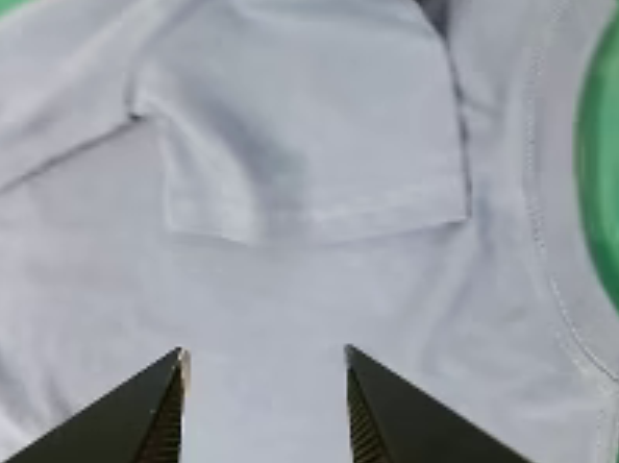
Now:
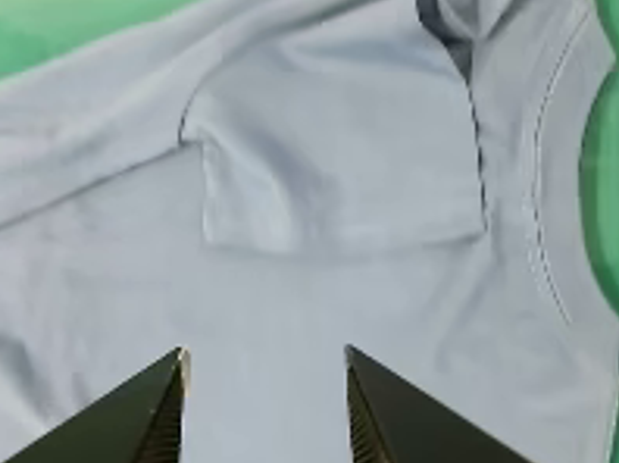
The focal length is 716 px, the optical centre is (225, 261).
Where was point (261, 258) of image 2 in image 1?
[226, 247]
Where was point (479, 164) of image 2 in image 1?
[463, 138]
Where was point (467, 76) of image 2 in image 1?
[443, 31]
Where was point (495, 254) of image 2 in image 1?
[482, 243]
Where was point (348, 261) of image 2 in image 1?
[320, 250]
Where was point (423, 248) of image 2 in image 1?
[402, 236]
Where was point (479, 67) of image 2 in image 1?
[458, 20]
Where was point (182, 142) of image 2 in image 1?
[134, 116]
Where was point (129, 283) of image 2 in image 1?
[91, 274]
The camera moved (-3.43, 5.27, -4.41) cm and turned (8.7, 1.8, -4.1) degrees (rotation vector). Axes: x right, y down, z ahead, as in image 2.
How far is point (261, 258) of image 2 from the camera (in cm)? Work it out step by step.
Same point in image 1: (226, 247)
Lens distortion: small
Corrected for the turn = (226, 247) rotated by (-8.7, -1.8, 4.1) degrees = (200, 356)
Parallax in y = 356 - 258 = 98 px
Pixels from centre = 356 - 261 = 95 px
Depth = (focal length × move down - pixels from centre × move ahead) / parallax = (716 × 5.27 - 95 × (-4.41)) / 98 = (3773.32 - (-418.95)) / 98 = 4192.27 / 98 = 42.8 cm
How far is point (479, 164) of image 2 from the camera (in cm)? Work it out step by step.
Same point in image 1: (463, 138)
Lens distortion: small
Corrected for the turn = (463, 138) rotated by (-8.7, -1.8, 4.1) degrees = (440, 265)
Parallax in y = 265 - 164 = 101 px
Pixels from centre = 265 - 261 = 4 px
Depth = (focal length × move down - pixels from centre × move ahead) / parallax = (716 × 5.27 - 4 × (-4.41)) / 101 = (3773.32 - (-17.64)) / 101 = 3790.96 / 101 = 37.5 cm
